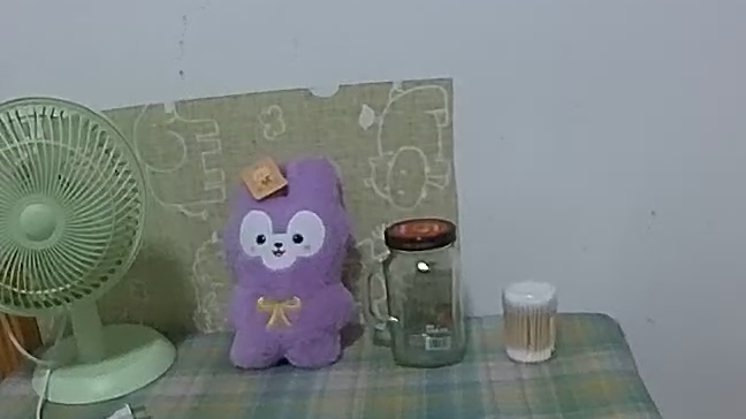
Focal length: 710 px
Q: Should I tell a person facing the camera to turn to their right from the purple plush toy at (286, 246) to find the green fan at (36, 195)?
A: yes
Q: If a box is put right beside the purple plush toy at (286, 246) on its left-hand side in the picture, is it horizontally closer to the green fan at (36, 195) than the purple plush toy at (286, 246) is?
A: yes
